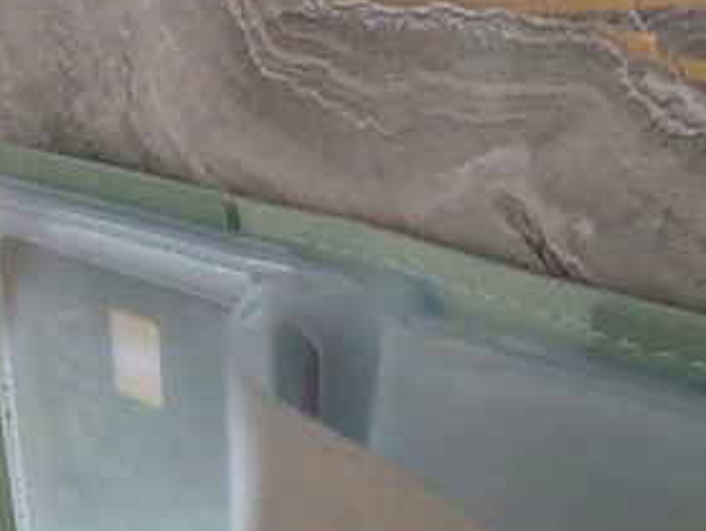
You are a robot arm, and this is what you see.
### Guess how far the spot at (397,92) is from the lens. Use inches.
Its depth is about 4 inches.

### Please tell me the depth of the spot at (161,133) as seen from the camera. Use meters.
Maybe 0.12 meters.

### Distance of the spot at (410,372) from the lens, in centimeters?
About 10 centimeters from the camera.

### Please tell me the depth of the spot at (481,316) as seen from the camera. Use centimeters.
Its depth is about 10 centimeters.

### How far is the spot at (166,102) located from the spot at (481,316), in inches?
Roughly 2 inches in a straight line.

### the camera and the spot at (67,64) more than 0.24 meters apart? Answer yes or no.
no

